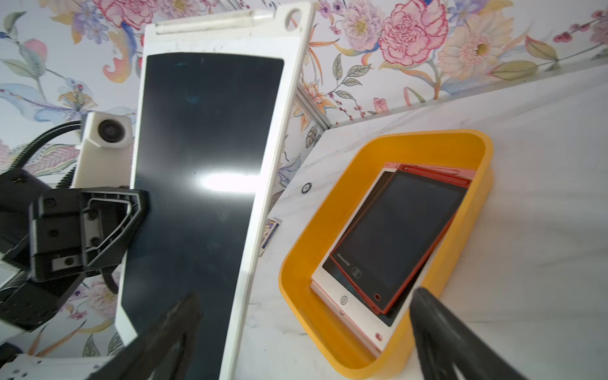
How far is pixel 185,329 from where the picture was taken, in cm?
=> 8.8 centimetres
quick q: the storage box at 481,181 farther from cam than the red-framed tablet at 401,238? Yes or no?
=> no
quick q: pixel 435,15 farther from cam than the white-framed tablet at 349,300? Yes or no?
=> yes
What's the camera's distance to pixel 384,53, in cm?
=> 55.6 centimetres
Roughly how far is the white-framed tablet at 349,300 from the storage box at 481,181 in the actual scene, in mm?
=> 238 millimetres
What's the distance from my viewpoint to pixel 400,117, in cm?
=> 59.8 centimetres
